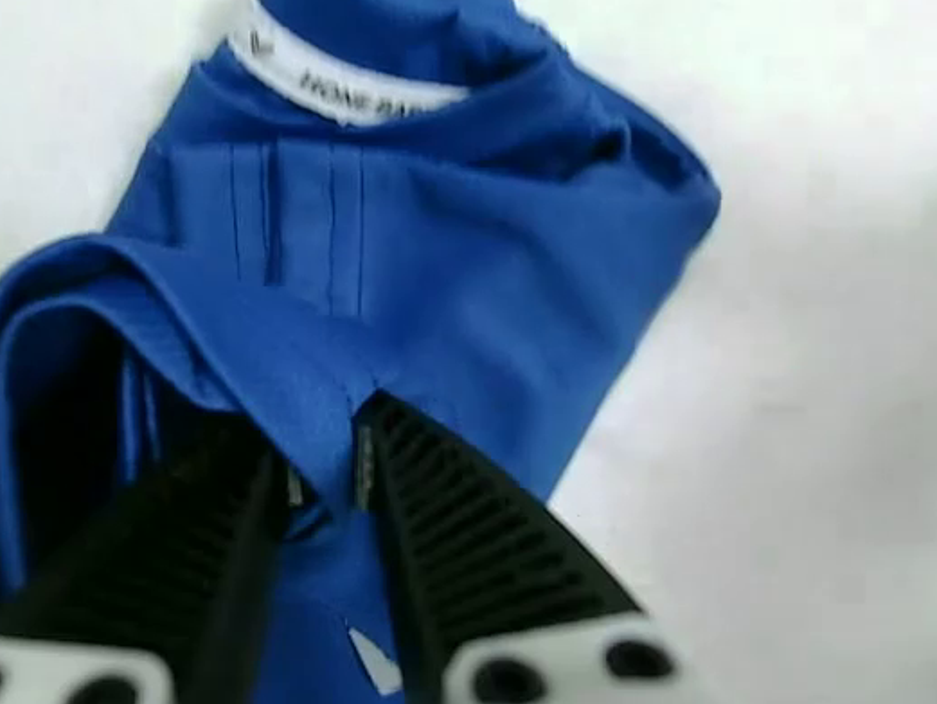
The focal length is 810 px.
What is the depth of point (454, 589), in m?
0.087
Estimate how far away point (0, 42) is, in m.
0.198
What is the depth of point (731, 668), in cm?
21.1
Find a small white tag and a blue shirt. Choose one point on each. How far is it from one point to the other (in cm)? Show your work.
Small white tag: pixel (330, 87), depth ≈ 17.5 cm
Blue shirt: pixel (538, 227), depth ≈ 17.3 cm
Difference in the image plane ≈ 5.4 cm
Depth difference = 17.5 - 17.3 = 0.2 cm
Straight-line distance = sqrt(difference in the image plane^2 + depth difference^2) = sqrt(5.4^2 + 0.2^2) = 5.4 cm
